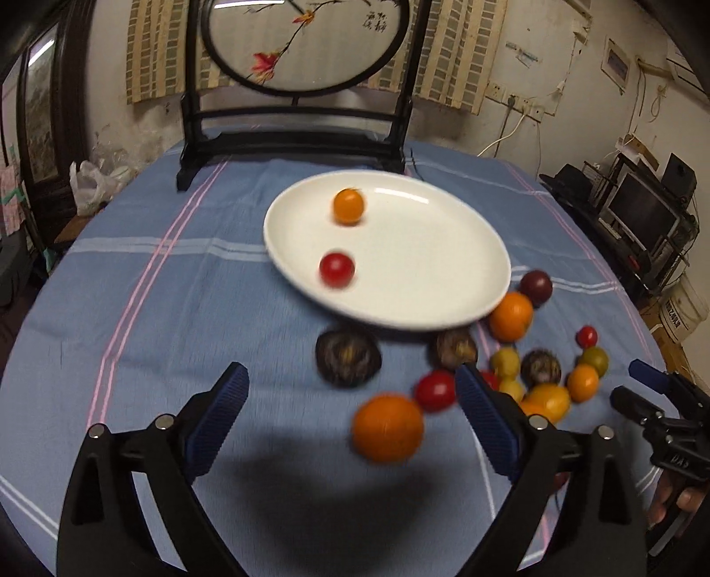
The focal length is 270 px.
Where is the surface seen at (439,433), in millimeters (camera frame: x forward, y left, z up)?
(163, -61, -97)

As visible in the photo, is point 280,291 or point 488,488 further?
point 280,291

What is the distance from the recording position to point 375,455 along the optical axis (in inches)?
5.16

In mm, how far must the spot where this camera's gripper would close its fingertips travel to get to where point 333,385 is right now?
57

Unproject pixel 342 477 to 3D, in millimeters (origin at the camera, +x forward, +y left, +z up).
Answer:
(138, 5, -112)

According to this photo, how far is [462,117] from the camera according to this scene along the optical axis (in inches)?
36.31

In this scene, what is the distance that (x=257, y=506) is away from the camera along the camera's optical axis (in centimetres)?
11.6

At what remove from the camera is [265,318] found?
0.209m

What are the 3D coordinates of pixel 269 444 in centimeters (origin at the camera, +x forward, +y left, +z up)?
(14.5, 5.1, -9.4)

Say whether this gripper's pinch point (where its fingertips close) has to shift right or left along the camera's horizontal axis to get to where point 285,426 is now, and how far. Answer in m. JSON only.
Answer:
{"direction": "left", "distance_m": 0.041}

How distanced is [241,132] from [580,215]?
130.8 cm

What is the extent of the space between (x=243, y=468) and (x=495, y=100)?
1.367m

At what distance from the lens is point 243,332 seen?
0.647ft

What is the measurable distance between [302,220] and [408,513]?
28.3 centimetres

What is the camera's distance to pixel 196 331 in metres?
0.189

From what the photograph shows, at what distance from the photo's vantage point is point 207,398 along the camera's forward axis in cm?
7.9

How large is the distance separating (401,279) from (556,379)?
0.175 meters

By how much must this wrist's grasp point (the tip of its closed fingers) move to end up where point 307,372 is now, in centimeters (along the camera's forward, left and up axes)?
(5.4, 3.1, -2.1)

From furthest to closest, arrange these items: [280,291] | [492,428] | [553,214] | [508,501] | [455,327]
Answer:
[553,214], [280,291], [455,327], [492,428], [508,501]

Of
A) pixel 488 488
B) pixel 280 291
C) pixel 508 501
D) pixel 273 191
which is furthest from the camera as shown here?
pixel 273 191

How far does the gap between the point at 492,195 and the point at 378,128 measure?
2.342 ft

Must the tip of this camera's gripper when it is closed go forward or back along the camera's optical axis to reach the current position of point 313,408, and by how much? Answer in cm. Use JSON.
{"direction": "forward", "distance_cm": 3.6}

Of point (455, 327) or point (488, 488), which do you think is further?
point (455, 327)

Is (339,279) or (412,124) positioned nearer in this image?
(339,279)

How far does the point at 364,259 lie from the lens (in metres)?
0.266

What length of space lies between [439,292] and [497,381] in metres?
0.103

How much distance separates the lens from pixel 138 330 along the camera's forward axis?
176 mm
